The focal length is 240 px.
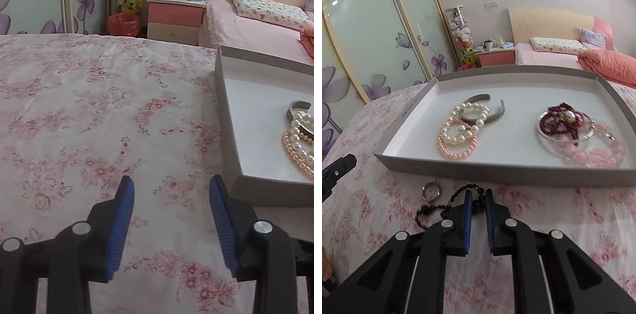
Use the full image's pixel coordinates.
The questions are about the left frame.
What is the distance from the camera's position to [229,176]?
0.171 m

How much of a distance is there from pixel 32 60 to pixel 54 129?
16.7 cm

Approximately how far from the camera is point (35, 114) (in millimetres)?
222

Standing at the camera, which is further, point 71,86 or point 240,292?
point 71,86

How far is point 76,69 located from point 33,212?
0.649ft

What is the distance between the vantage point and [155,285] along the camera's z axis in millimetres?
132

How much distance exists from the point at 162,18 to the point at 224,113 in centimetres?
181.0

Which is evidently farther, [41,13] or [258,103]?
[41,13]

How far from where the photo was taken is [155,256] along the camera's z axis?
145mm

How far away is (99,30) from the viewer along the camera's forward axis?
1858mm

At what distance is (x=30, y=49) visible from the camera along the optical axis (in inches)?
12.66

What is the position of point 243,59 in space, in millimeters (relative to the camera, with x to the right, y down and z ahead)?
(114, -127, 286)

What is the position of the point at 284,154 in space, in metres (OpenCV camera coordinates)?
(0.120, 0.000, 0.206)

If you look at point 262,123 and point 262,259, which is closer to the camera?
point 262,259

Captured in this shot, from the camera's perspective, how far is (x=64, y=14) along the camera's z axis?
1.235 meters

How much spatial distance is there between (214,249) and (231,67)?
23.6 centimetres

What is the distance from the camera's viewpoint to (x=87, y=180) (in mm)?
179

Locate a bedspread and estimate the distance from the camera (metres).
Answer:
(23, 118), 0.217 metres
